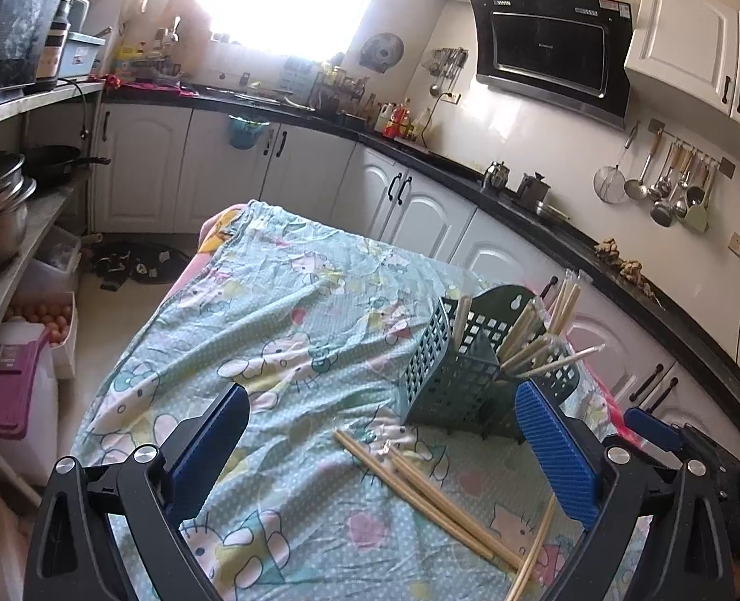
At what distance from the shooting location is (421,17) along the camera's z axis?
1652 millimetres

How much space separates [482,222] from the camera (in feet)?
3.325

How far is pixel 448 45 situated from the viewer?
5.530 feet

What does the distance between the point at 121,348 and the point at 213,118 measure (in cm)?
96.5

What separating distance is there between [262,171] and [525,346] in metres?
1.443

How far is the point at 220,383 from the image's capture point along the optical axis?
28.9cm

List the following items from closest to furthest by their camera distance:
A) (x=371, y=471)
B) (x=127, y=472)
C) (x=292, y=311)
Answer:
1. (x=127, y=472)
2. (x=371, y=471)
3. (x=292, y=311)

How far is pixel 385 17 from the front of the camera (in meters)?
1.568

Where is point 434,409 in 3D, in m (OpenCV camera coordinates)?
(0.067, 0.114, 0.326)

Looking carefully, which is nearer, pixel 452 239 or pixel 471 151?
pixel 452 239

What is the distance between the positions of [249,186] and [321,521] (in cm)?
147.6

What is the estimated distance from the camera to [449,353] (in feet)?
0.932

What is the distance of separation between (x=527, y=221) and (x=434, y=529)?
85.9cm

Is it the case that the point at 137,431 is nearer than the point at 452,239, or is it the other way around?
the point at 137,431

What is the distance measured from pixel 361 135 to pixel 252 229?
45.44 inches

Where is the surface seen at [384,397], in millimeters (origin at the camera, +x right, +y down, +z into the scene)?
(16, 109, 359)

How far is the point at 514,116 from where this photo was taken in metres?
1.412

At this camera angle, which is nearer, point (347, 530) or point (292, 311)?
point (347, 530)

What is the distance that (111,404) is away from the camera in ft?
0.682

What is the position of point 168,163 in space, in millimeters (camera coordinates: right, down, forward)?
(-862, -580, 1119)

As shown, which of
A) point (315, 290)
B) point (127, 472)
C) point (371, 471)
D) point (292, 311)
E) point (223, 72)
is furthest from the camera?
point (223, 72)

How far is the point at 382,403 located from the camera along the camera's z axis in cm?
34.8

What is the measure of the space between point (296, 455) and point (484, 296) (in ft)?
0.807
